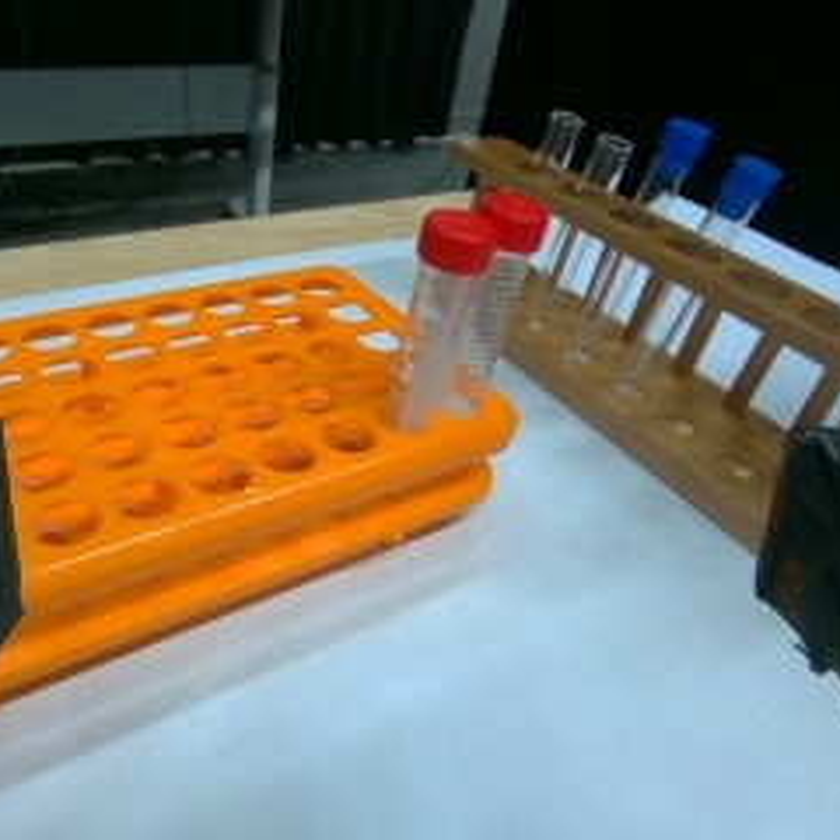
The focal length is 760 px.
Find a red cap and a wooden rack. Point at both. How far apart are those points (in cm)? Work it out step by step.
Red cap: at (456, 239), depth ≈ 20.1 cm
Wooden rack: at (694, 428), depth ≈ 33.0 cm
Gap in the image plane ≈ 13.8 cm
Depth gap = 33.0 − 20.1 = 12.9 cm
Total distance = √(gap in the image plane² + depth gap²) = √(13.8² + 12.9²) = 18.9 cm
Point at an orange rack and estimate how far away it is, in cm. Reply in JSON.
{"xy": [215, 470], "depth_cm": 22.4}
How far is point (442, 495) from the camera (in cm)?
26.3
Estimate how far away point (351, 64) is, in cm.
235.0
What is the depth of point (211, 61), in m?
2.10
